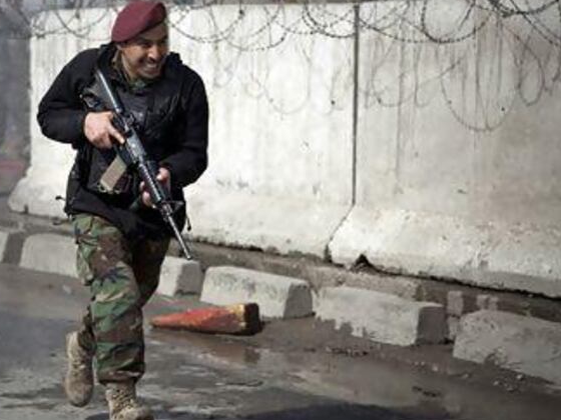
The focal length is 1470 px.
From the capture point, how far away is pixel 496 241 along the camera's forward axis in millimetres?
8075

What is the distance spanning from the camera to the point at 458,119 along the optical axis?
27.4 feet

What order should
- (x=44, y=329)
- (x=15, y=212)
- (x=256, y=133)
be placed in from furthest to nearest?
(x=15, y=212)
(x=256, y=133)
(x=44, y=329)

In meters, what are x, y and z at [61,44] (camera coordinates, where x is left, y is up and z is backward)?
(1.71, 1.30, -11.45)

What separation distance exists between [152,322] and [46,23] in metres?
3.93

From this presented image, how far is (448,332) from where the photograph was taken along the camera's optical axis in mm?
7896

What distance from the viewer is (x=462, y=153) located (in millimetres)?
8356

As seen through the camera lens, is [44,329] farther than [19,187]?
No

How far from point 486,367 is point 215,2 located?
3814 mm

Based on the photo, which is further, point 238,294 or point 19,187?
point 19,187

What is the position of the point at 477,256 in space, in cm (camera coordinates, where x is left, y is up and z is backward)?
(-108, -25, -808)

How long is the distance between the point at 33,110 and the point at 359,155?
152 inches

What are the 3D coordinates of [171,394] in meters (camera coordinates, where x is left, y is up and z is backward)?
(0.49, -0.84, -6.65)

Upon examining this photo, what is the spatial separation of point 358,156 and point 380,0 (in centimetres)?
96

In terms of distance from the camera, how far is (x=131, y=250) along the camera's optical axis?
5.68m

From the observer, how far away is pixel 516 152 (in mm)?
8050

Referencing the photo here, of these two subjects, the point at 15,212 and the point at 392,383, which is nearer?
the point at 392,383

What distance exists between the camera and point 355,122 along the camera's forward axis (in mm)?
9026

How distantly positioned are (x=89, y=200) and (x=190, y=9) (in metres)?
4.83

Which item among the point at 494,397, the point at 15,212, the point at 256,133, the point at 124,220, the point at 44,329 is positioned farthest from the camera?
the point at 15,212

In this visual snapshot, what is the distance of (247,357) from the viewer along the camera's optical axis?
25.2 ft

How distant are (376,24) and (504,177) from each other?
134cm

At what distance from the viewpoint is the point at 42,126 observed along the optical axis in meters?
5.74
